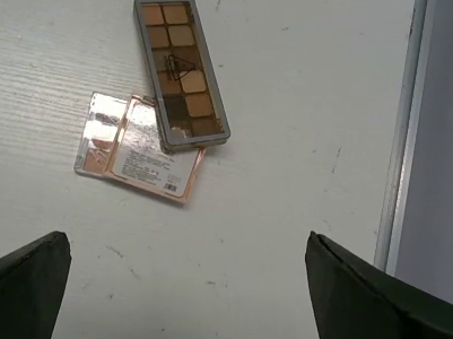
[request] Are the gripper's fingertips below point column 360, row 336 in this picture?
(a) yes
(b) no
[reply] (b) no
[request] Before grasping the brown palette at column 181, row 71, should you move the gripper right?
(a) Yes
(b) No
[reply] (b) No
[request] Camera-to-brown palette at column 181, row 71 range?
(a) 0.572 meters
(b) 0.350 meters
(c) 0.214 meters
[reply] (b) 0.350 meters
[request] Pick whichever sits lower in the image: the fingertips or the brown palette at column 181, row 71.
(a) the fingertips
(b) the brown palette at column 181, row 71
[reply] (a) the fingertips
